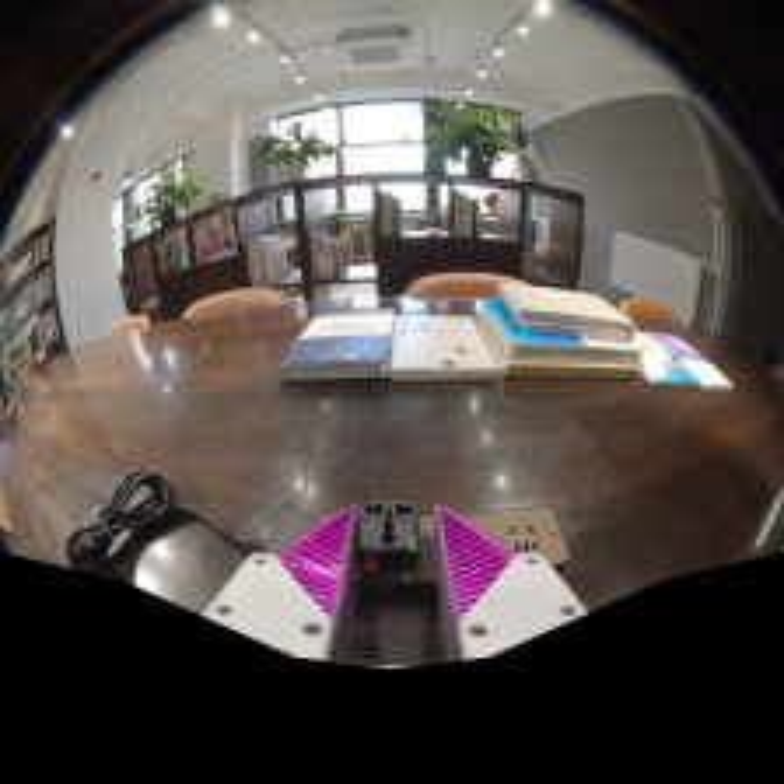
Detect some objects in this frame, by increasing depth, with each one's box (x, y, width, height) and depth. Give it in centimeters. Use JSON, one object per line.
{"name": "blue book", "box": [480, 301, 160, 63], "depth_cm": 42.7}
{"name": "white book", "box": [500, 280, 134, 60], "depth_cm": 44.0}
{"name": "blue book", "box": [280, 308, 116, 74], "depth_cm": 46.7}
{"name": "white book", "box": [388, 315, 109, 67], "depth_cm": 47.3}
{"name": "orange chair", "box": [406, 273, 108, 25], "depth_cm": 81.8}
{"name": "orange chair", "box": [182, 287, 105, 31], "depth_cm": 85.9}
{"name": "green potted plant", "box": [259, 122, 77, 60], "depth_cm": 137.3}

